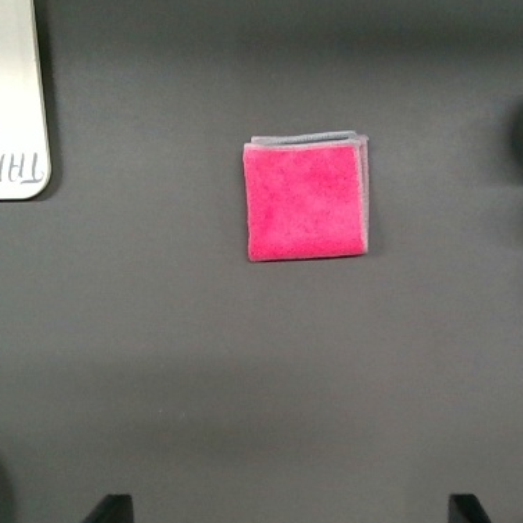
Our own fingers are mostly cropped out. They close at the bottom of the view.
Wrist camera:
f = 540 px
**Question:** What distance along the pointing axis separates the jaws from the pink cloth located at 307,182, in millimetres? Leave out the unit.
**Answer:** 382

